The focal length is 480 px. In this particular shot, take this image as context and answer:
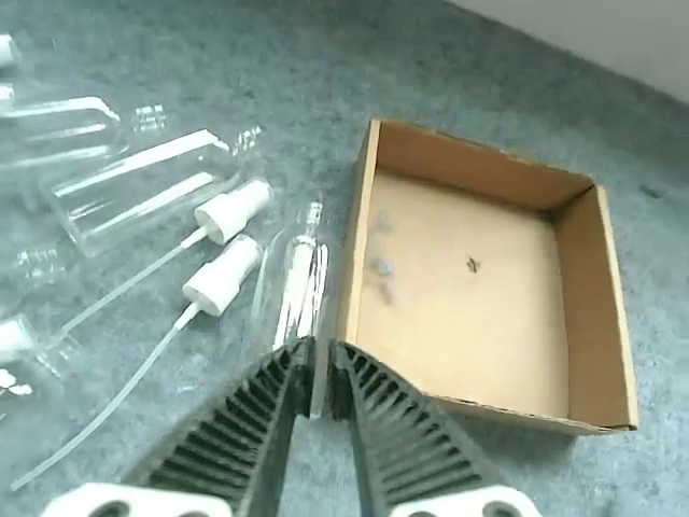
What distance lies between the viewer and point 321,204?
0.284 meters

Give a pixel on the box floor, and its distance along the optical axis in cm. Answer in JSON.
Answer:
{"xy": [463, 292], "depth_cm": 28.2}

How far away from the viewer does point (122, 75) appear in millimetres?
285

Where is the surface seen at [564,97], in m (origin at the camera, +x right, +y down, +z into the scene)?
(0.162, -0.126, 0.380)

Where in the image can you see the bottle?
(296, 275)

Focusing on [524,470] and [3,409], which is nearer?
[3,409]

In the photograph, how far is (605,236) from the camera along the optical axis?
0.929ft

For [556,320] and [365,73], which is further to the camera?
[365,73]

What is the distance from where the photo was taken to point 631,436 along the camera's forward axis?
0.902 ft

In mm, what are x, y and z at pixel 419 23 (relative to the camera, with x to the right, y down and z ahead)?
(48, -181, 374)

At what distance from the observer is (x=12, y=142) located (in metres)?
0.251

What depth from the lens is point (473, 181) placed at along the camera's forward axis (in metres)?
0.310

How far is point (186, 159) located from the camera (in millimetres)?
274

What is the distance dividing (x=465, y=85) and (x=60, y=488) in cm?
33.9

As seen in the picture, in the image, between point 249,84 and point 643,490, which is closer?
point 643,490

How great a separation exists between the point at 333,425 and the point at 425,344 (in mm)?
66

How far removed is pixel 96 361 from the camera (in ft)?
0.726

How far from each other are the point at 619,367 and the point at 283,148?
221 mm

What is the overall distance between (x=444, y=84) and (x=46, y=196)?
0.262 meters
